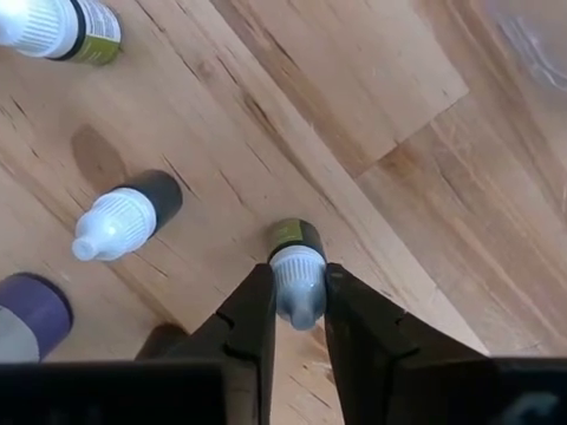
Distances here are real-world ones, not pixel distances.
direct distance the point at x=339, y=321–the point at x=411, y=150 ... 6.7 centimetres
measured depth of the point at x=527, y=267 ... 13.7 centimetres
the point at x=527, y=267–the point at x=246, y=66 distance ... 11.8 centimetres
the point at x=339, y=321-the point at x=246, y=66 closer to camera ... the point at x=339, y=321
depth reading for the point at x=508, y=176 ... 12.7 centimetres
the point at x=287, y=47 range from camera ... 11.8 centimetres
